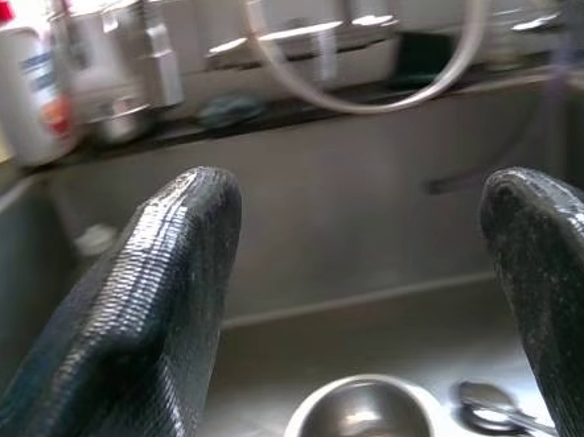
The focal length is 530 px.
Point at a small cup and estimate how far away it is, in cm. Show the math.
Pixel: (364, 421)
Opposite edges: (291, 417), (443, 417)
Size in pixels = 443 - 291 = 152 px
Real size ~ 12.3 cm
Distance from the camera = focal length * real size / size in pixels = 530 * 12.3 / 152 = 42.9 cm
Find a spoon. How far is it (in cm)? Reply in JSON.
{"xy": [501, 416], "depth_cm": 42.8}
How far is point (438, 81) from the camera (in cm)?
52.6
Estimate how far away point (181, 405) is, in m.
0.064
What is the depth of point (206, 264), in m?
0.075
